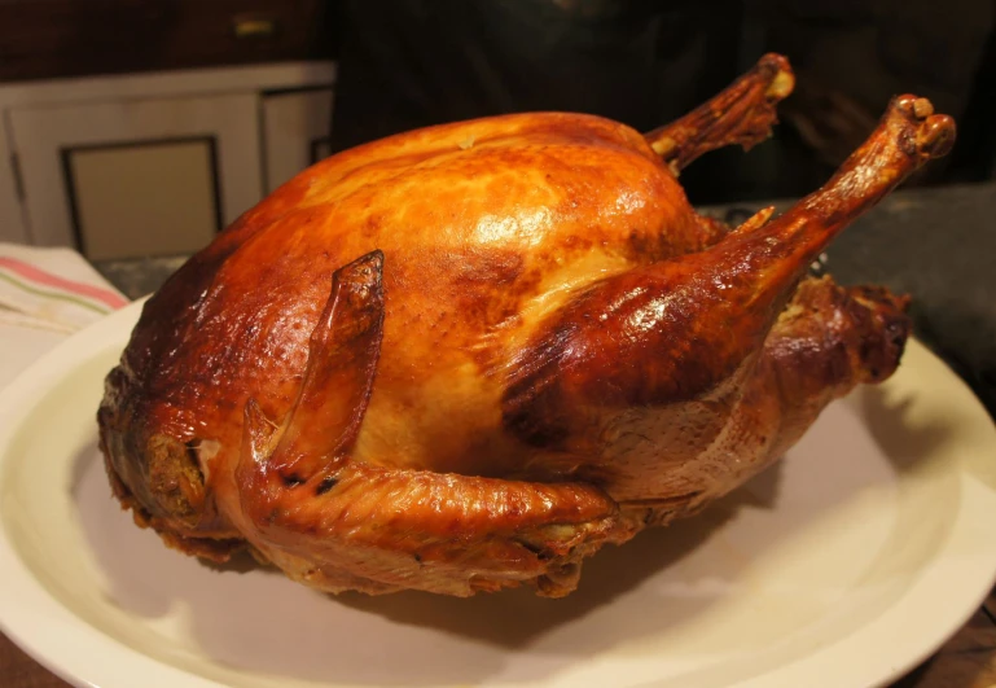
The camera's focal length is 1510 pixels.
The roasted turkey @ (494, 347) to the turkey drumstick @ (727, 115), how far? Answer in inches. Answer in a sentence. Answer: Measured point to point, the roasted turkey @ (494, 347) and the turkey drumstick @ (727, 115) are 9.0 inches apart.
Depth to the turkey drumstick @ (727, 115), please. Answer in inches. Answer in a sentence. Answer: The turkey drumstick @ (727, 115) is at a depth of 31.4 inches.
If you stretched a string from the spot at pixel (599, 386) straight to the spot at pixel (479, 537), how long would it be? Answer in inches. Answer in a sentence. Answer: The spot at pixel (599, 386) and the spot at pixel (479, 537) are 3.2 inches apart.
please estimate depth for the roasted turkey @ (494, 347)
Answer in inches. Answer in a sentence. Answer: From where the picture was taken, the roasted turkey @ (494, 347) is about 25.6 inches away.
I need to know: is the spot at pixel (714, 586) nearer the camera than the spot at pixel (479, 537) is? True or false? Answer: false
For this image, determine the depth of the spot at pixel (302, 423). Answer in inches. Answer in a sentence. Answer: The camera sees the spot at pixel (302, 423) at a depth of 24.2 inches.
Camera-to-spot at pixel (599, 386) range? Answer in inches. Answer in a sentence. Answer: The depth at the spot at pixel (599, 386) is 25.4 inches.
